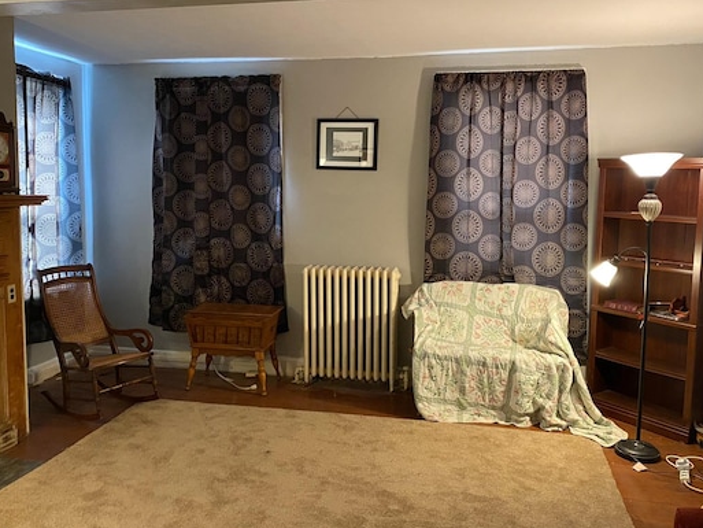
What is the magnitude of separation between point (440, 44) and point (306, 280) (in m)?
1.87

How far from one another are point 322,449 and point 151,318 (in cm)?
215

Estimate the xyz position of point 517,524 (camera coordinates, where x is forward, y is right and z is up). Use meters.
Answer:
(2.74, 0.72, -1.13)

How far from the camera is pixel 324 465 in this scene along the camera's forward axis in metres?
3.27

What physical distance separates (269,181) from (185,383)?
163 cm

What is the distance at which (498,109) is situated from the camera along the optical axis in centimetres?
425

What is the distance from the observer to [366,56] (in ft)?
14.5

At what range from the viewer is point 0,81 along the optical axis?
3.40 metres

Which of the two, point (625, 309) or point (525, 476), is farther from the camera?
point (625, 309)

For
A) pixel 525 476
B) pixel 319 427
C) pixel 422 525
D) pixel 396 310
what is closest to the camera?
pixel 422 525

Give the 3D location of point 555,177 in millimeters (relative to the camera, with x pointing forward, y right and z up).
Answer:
(4224, 1389, 590)

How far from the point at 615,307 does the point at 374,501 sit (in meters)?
2.04

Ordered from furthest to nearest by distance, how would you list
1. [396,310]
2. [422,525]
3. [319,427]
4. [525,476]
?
[396,310] > [319,427] > [525,476] > [422,525]

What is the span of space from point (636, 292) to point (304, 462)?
244 centimetres

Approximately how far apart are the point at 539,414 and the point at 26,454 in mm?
2955

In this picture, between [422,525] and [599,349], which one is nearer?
[422,525]

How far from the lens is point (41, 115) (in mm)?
4308

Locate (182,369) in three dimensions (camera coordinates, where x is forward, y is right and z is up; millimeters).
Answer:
(4942, -1347, -840)

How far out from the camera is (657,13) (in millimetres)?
3239

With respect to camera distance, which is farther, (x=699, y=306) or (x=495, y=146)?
(x=495, y=146)

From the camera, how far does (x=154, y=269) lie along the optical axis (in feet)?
16.0

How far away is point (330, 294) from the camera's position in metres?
4.48

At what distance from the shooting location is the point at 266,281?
15.6ft
